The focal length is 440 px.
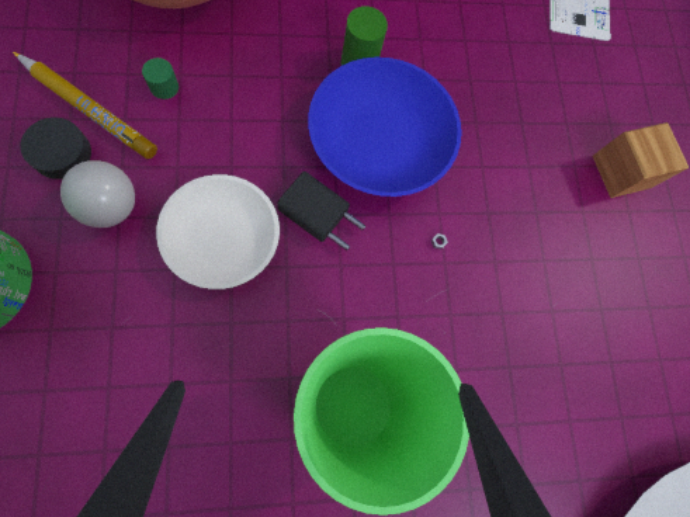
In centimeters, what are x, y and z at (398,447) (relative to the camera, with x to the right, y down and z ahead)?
(3.0, 10.7, 24.7)

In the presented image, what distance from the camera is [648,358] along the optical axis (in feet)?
1.062

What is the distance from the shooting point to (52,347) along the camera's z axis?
0.278 m

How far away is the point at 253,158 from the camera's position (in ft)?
1.083

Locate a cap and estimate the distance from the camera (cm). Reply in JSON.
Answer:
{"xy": [54, 146], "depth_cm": 30.1}

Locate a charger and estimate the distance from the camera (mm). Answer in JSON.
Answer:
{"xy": [315, 208], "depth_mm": 306}

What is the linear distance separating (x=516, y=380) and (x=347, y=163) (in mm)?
195

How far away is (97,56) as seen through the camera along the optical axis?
338 mm

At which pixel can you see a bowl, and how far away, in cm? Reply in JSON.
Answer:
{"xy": [218, 232], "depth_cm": 30.7}

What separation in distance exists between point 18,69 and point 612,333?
1.556 ft

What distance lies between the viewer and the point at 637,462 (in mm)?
302

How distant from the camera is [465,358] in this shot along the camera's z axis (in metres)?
0.308

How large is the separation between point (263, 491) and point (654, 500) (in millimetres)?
247

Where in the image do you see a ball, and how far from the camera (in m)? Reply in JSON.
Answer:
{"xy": [97, 194], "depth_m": 0.268}

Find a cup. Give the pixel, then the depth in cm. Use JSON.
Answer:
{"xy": [381, 422], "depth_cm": 28.6}

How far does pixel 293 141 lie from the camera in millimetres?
338

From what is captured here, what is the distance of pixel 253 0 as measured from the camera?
0.367 meters

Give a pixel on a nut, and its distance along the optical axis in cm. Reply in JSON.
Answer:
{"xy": [443, 240], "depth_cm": 32.7}

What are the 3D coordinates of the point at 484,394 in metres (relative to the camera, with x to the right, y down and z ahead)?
(0.095, 0.093, 0.303)
